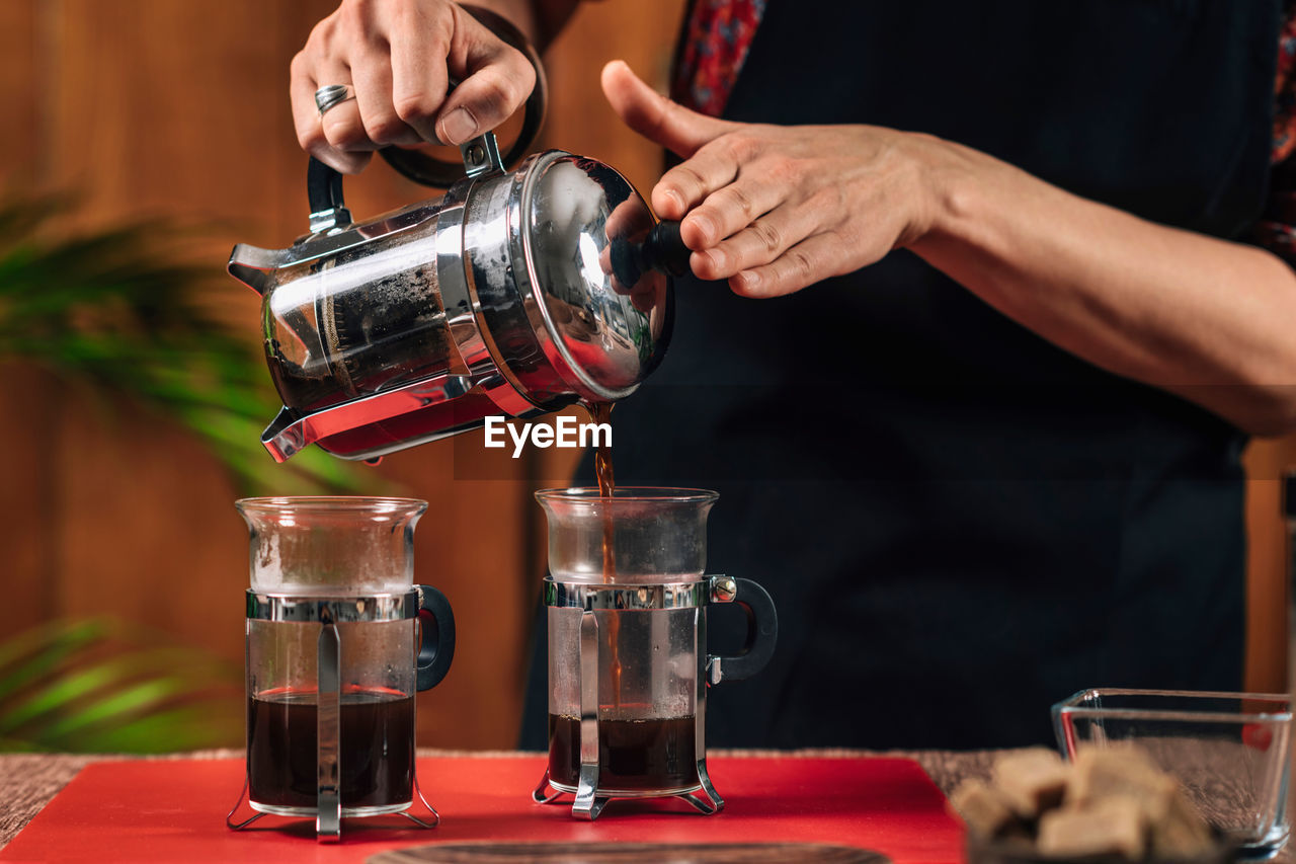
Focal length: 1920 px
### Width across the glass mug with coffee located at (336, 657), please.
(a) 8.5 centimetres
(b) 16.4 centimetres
a

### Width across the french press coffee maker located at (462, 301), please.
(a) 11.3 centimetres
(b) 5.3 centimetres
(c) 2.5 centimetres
a

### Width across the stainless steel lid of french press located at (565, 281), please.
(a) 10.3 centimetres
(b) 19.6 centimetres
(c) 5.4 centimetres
a

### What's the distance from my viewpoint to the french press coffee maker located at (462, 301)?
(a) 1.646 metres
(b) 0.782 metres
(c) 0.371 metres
b

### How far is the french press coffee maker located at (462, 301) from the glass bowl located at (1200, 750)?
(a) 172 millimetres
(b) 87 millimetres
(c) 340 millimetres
c

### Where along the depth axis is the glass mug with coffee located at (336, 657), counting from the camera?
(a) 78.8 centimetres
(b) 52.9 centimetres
a

